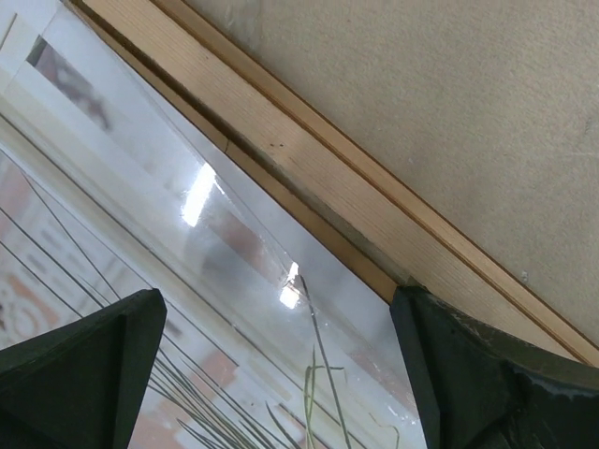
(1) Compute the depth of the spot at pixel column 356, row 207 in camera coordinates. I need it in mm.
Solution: 150
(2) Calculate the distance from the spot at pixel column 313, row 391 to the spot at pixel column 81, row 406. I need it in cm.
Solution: 10.0
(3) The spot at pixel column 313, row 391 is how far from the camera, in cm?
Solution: 17.1
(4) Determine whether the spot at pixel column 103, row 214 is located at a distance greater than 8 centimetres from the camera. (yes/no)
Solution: Yes
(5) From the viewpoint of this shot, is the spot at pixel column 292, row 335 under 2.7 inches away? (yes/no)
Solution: No
